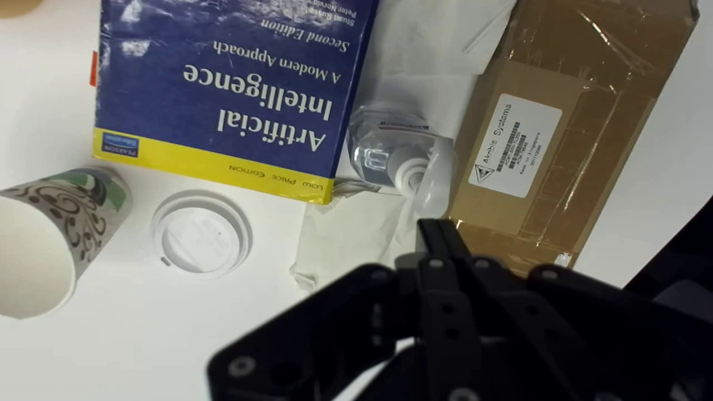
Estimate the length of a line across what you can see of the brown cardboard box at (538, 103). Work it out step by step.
Physical span ≈ 13.5 cm
Edge pixels: (483, 75), (631, 150)
Span in pixels = √((631 − 483)² + (150 − 75)²) = 166 px
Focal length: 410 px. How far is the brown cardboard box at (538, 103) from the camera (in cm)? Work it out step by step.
Distance = focal length × physical span / span in pixels = 410 × 13.5 / 166 = 33.3 cm
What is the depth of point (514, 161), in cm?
34.0
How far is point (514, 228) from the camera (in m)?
0.362
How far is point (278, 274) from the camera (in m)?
0.417
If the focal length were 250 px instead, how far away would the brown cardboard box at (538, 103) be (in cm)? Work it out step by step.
Distance = focal length × physical span / span in pixels = 250 × 13.5 / 166 = 20.3 cm
